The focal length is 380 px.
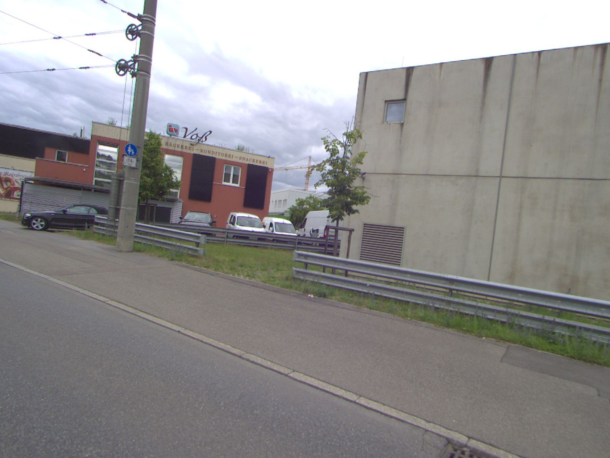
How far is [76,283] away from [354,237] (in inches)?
352

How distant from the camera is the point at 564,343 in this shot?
6267 mm

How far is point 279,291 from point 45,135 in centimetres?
3456

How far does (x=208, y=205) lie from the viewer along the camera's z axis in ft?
100

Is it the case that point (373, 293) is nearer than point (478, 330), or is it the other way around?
point (478, 330)

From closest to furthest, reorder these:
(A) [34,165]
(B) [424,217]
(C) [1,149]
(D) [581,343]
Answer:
1. (D) [581,343]
2. (B) [424,217]
3. (A) [34,165]
4. (C) [1,149]

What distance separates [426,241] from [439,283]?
452cm

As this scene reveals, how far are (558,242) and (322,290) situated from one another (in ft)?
23.2

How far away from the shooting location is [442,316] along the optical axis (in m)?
7.51

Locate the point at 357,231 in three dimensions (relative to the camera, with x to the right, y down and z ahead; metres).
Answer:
(1.97, 0.11, 13.89)

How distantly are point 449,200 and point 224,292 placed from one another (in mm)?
7914

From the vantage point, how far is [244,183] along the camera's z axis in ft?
103

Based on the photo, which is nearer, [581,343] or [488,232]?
[581,343]

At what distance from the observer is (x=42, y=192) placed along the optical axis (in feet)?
79.6

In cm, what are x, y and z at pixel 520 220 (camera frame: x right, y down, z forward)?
(647, -24, 1098)

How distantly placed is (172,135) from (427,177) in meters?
22.6

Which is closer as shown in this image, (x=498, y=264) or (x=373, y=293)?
(x=373, y=293)

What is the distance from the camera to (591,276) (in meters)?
9.97

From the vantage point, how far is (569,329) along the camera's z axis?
6.24 meters

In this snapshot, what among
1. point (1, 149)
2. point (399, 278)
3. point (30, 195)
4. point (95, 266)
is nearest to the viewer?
point (399, 278)

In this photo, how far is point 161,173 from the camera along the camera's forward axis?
708 inches

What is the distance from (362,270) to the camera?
9.25 metres

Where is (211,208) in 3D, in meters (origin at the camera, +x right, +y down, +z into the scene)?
(-7.52, -1.58, 30.70)
